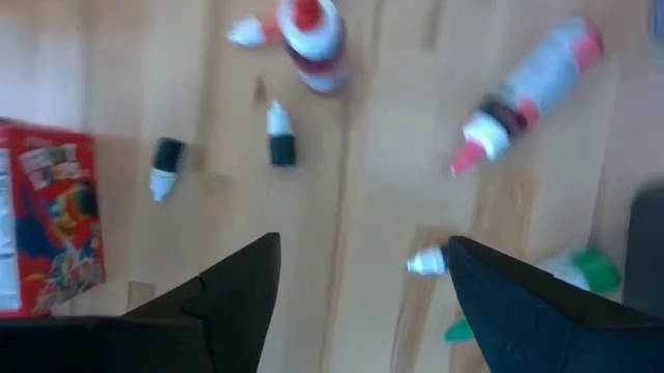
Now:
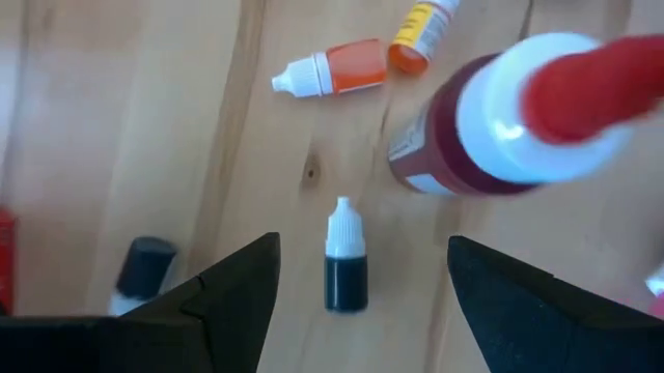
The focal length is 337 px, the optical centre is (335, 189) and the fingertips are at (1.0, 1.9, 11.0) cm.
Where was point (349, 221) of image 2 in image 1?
[280, 112]
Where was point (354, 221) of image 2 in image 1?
[283, 112]
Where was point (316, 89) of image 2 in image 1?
[256, 39]
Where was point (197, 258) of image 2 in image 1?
[197, 149]
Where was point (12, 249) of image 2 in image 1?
[93, 153]
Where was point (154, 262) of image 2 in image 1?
[170, 147]
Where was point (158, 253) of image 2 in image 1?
[172, 142]
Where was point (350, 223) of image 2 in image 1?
[281, 113]
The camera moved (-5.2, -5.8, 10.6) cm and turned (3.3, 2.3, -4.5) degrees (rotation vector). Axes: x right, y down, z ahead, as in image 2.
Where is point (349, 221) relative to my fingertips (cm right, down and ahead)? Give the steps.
Same point in image 1: (280, 112)
Lens distortion: small
With the camera's turn undone = (280, 112) rotated by (-3.3, -2.3, 4.5) degrees = (272, 127)
Shift in y = 127 - 221 = -94 px
Pixels from centre = 127 - 189 = -62 px
Depth = (focal length * move down - pixels from centre * move ahead) / shift = (337 * (-5.8) - (-62) * 10.6) / (-94) = (-1954.6 - (-657.2)) / (-94) = -1297.4 / (-94) = 13.8 cm
Right of the camera = (x - centre x) * depth / focal length = (349 - 335) * 13.8 / 337 = 0.6 cm
Down from the camera = (y - centre y) * depth / focal length = (221 - 189) * 13.8 / 337 = 1.3 cm
From the fingertips = (right, down, depth) - fingertips = (0.6, 1.3, 13.8) - (1.0, 1.9, 11.0) = (-0.4, -0.6, 2.8) cm
Between the fingers? no
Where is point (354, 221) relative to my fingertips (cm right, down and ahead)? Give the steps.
Same point in image 1: (283, 112)
Lens distortion: small
With the camera's turn undone = (283, 112) rotated by (-3.3, -2.3, 4.5) degrees = (275, 127)
Shift in y = 127 - 221 = -94 px
Pixels from centre = 127 - 189 = -62 px
Depth = (focal length * move down - pixels from centre * move ahead) / shift = (337 * (-5.8) - (-62) * 10.6) / (-94) = (-1954.6 - (-657.2)) / (-94) = -1297.4 / (-94) = 13.8 cm
Right of the camera = (x - centre x) * depth / focal length = (354 - 335) * 13.8 / 337 = 0.8 cm
Down from the camera = (y - centre y) * depth / focal length = (221 - 189) * 13.8 / 337 = 1.3 cm
From the fingertips = (right, down, depth) - fingertips = (0.8, 1.3, 13.8) - (1.0, 1.9, 11.0) = (-0.2, -0.6, 2.8) cm
Between the fingers? no
